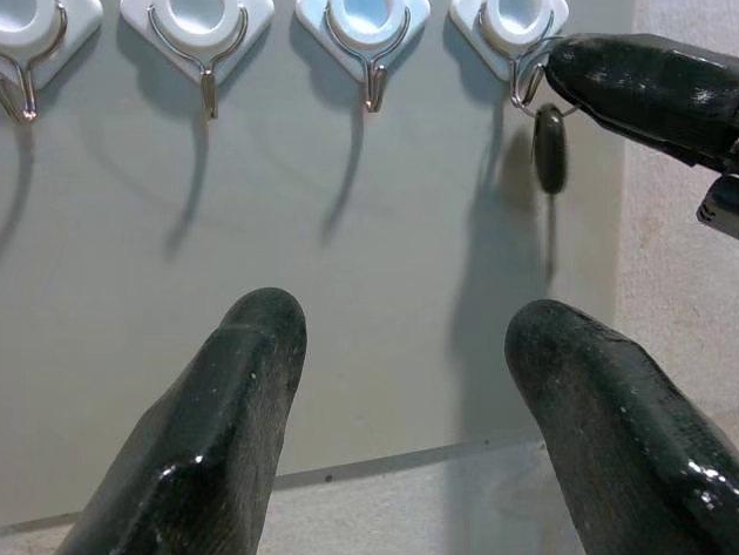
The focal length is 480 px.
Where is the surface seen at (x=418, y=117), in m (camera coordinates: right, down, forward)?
(0.020, -0.066, 0.195)

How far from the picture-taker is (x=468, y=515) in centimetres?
25.7

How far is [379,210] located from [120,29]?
11.5cm

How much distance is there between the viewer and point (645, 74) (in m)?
0.148

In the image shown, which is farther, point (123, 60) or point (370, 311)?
point (370, 311)

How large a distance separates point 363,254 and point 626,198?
0.133 meters

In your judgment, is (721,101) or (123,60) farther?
(123,60)

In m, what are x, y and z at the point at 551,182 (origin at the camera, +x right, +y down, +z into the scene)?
(0.082, -0.042, 0.210)

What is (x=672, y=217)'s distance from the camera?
239mm

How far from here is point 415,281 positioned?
212 millimetres

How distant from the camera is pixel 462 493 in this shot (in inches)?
9.93

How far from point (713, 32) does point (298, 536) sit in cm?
31.7

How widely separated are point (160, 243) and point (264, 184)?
0.047m

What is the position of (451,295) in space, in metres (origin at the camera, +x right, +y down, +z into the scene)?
(0.037, 0.008, 0.218)

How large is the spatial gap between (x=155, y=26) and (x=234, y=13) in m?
0.028

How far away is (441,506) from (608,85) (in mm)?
213

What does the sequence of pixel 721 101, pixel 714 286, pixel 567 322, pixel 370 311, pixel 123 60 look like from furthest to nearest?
pixel 714 286 > pixel 370 311 > pixel 123 60 > pixel 721 101 > pixel 567 322

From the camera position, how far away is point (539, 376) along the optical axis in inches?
3.53

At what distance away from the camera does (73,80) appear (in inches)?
6.54

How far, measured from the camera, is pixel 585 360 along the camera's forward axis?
0.073 meters

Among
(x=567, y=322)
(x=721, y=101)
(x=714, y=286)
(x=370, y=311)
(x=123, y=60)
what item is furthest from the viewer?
(x=714, y=286)

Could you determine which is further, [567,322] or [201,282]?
[201,282]

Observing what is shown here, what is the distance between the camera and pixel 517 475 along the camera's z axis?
0.846 ft
